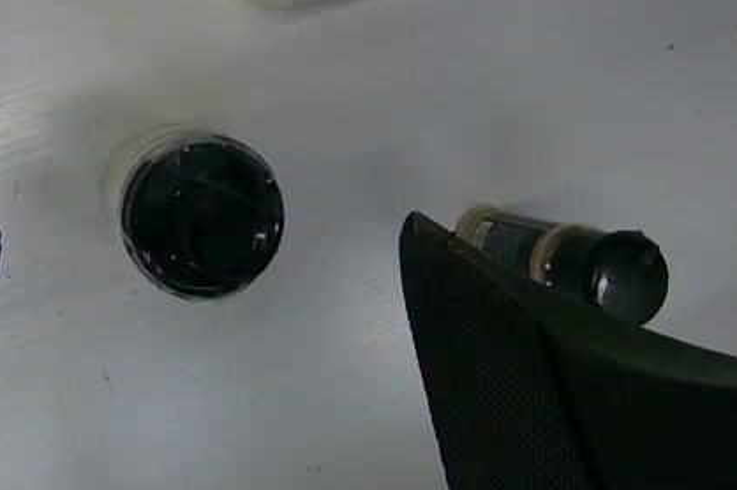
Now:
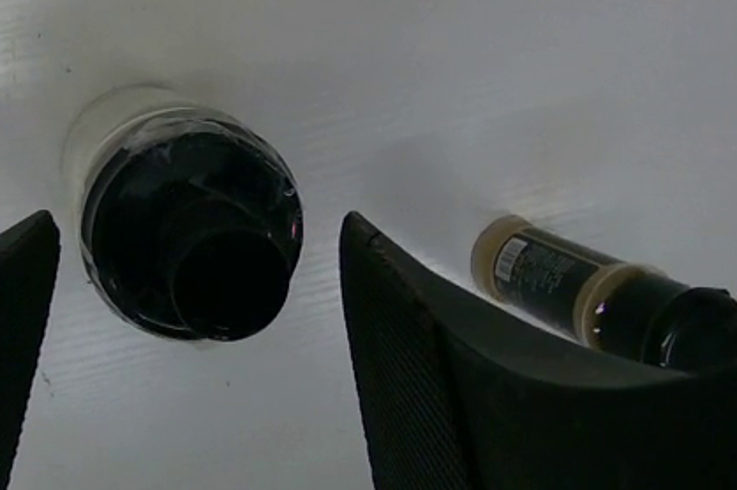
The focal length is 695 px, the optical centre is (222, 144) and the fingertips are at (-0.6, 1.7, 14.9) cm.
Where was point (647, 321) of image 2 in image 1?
[578, 265]
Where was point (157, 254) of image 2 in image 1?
[177, 228]
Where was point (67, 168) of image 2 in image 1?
[106, 200]
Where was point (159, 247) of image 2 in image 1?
[177, 223]
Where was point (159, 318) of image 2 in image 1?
[188, 280]
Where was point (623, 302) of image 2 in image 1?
[561, 254]
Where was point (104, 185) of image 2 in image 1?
[134, 189]
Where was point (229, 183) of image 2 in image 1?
[223, 176]
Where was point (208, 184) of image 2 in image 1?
[208, 178]
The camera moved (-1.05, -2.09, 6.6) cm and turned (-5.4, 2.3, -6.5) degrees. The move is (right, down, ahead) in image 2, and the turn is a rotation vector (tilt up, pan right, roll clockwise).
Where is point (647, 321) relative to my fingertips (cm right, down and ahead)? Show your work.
Match in image 1: (578, 265)
Lens distortion: small
Without the rotation = (578, 265) rotated by (5.4, -2.3, 6.5) degrees = (527, 233)
Parallax in x = 527 − 647 = -120 px
Pixels from centre = 527 − 222 = 305 px
Depth = (focal length × move right − pixels from centre × move ahead) ÷ parallax = (695 × (-1.05) − 305 × 6.6) ÷ (-120) = (-729.75 − 2013) ÷ (-120) = -2742.75 ÷ (-120) = 22.9 cm
Right of the camera ≈ 14.3 cm
Down from the camera ≈ 5.9 cm
Offset = (right, down, depth) − fingertips = (14.3, 5.9, 22.9) − (-0.6, 1.7, 14.9) = (14.9, 4.2, 8.0) cm
Between the fingers? no
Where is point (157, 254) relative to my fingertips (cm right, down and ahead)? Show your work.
Match in image 1: (177, 228)
Lens distortion: small
Without the rotation = (177, 228) rotated by (5.4, -2.3, 6.5) degrees = (144, 155)
Parallax in y = 155 − 254 = -99 px
Pixels from centre = 155 − 144 = 11 px
Depth = (focal length × move down − pixels from centre × move ahead) ÷ parallax = (695 × (-2.09) − 11 × 6.6) ÷ (-99) = (-1452.55 − 72.6) ÷ (-99) = -1525.15 ÷ (-99) = 15.4 cm
Right of the camera = (x − centre x) × depth ÷ focal length = (157 − 222) × 15.4 ÷ 695 = -1.4 cm
Down from the camera = (y − centre y) × depth ÷ focal length = (254 − 144) × 15.4 ÷ 695 = 2.4 cm
Offset = (right, down, depth) − fingertips = (-1.4, 2.4, 15.4) − (-0.6, 1.7, 14.9) = (-0.8, 0.7, 0.5) cm
Between the fingers? yes
